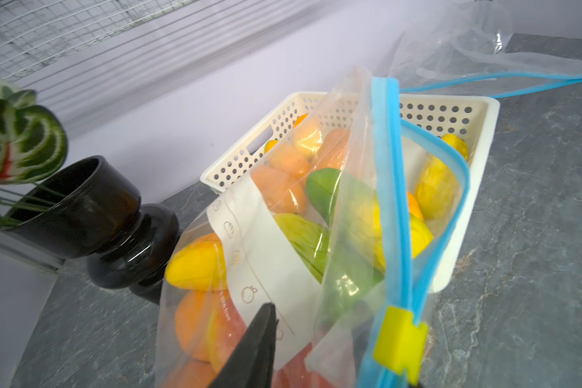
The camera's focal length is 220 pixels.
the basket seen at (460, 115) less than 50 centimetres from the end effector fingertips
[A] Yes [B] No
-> [A] Yes
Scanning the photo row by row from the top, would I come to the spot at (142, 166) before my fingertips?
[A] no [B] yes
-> [B] yes
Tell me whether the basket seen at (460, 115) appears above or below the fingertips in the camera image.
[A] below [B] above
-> [B] above
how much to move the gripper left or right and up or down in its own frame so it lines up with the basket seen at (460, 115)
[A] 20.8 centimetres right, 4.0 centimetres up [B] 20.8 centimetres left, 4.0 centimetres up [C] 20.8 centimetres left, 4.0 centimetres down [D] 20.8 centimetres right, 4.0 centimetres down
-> [A] 20.8 centimetres right, 4.0 centimetres up
